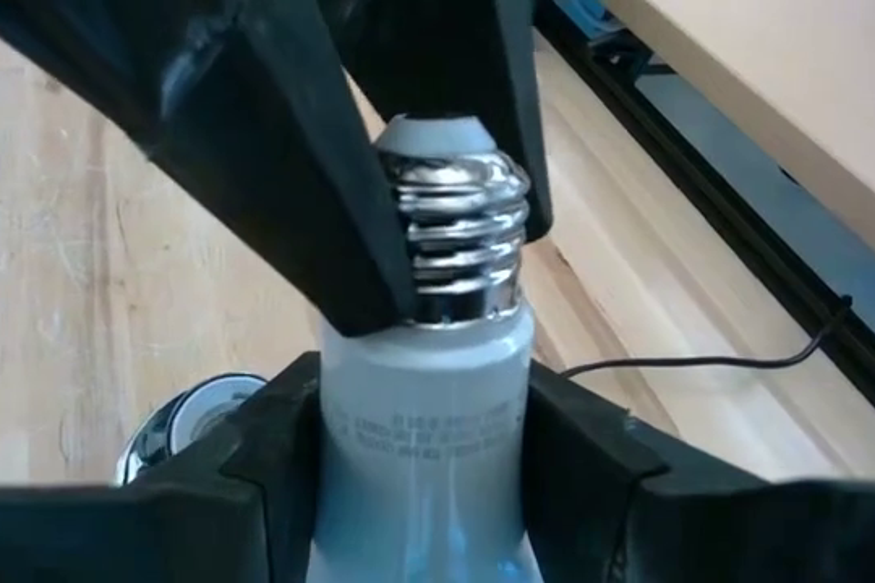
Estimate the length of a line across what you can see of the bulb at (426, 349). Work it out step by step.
Real span ≈ 3.0 cm
Opposite edges: (321, 349), (530, 349)
Apparent span = 530 - 321 = 209 px
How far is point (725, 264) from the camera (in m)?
0.353
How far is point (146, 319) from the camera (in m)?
0.255
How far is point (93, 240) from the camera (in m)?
0.275
